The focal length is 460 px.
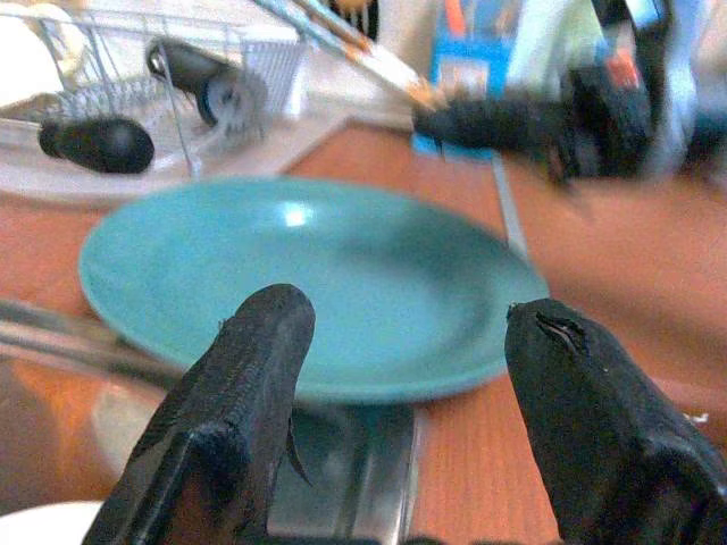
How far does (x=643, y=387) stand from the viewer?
0.067 meters

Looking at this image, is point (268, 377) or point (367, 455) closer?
point (268, 377)

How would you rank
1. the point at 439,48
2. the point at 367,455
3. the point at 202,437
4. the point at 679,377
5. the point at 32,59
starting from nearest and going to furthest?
the point at 202,437, the point at 367,455, the point at 679,377, the point at 32,59, the point at 439,48

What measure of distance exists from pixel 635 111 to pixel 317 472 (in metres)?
0.199

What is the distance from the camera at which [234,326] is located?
0.082m

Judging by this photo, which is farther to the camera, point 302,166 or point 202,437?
point 302,166

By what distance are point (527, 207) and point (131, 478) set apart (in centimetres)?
45.3

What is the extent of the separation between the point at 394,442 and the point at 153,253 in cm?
15.9

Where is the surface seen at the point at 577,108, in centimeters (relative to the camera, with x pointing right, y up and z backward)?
(10.0, 7.9, -21.4)

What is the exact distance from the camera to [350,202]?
1.108 feet

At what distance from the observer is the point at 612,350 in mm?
75

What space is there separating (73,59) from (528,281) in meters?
0.438

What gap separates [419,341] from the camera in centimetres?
23.3

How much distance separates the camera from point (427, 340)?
234 mm

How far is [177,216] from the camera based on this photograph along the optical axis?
27.3 centimetres

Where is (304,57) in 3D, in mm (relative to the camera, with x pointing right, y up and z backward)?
(-76, 273, -569)

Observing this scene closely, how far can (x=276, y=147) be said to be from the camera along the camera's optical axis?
52.4 centimetres

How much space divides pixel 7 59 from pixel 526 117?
42.7 cm

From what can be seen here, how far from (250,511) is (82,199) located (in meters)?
0.338

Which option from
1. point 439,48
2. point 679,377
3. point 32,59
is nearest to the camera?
point 679,377

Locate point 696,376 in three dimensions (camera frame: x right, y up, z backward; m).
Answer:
(0.185, -0.056, -0.255)

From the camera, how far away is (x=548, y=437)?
3.24 inches

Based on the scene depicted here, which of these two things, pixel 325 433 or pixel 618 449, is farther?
pixel 325 433
